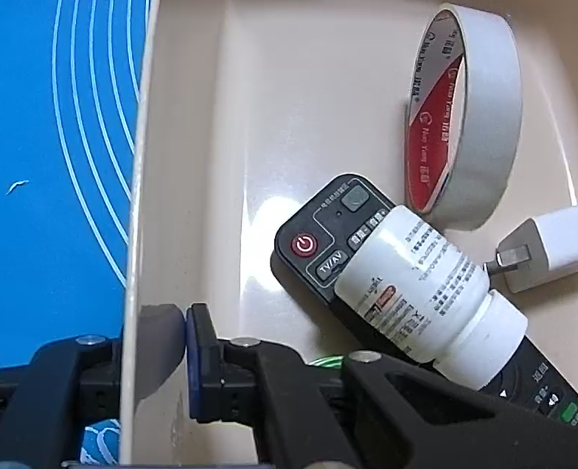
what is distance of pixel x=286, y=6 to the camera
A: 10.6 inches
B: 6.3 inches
A
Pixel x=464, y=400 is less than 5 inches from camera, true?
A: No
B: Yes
B
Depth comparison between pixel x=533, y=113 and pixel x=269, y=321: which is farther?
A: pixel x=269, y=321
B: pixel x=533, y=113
B
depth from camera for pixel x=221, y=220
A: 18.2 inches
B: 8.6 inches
B
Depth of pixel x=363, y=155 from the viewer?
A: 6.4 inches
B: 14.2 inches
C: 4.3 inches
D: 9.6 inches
D
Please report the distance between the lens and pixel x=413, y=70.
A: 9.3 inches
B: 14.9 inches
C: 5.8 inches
A
